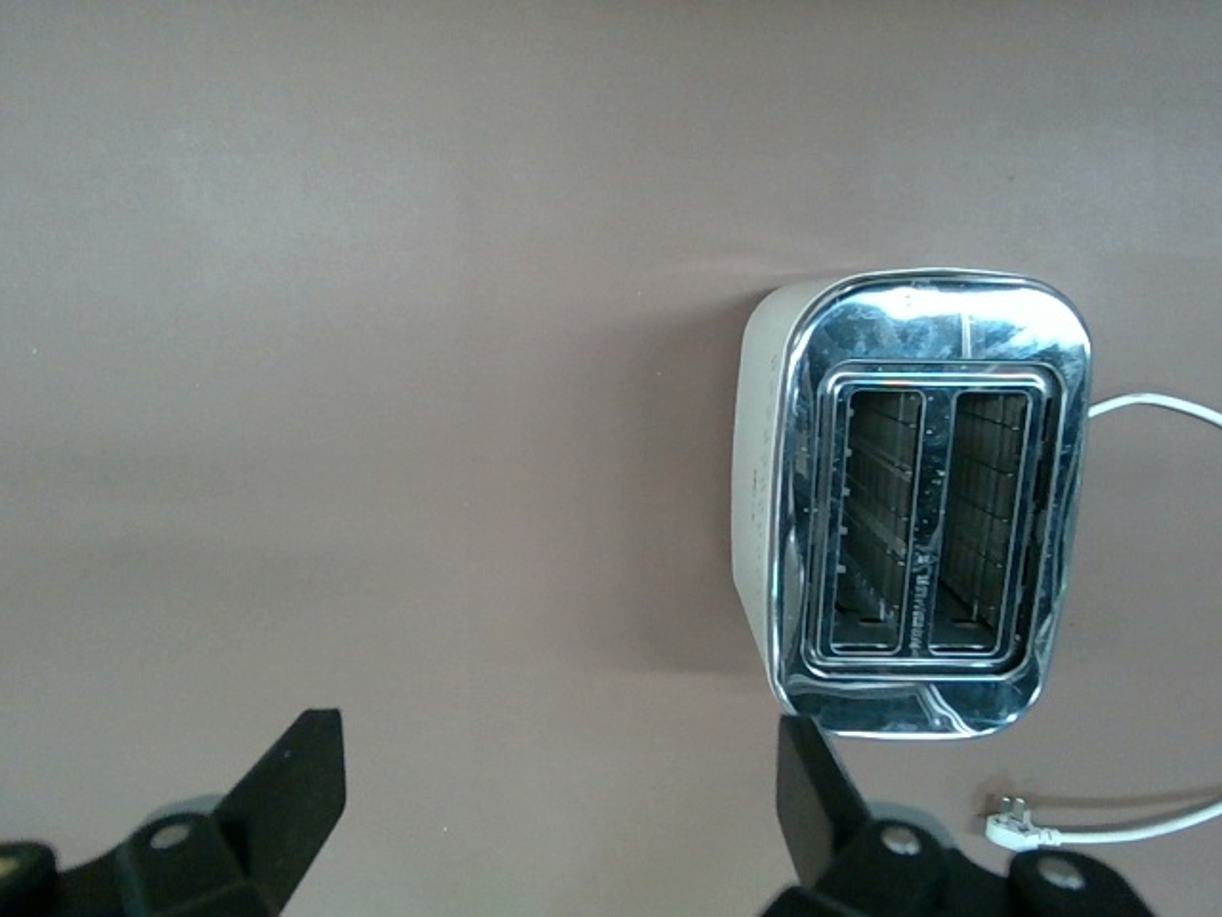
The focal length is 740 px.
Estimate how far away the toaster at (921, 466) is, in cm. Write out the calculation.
Physical span ≈ 24.3 cm
Edges: (771, 688), (1045, 285)
Span in the image = sqrt((1045 - 771)^2 + (688 - 285)^2) = 487 px
Depth = focal length * physical span / span in the image = 740 * 24.3 / 487 = 36.9 cm
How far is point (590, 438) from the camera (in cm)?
54.9
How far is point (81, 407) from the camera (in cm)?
55.3
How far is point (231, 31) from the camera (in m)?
0.497
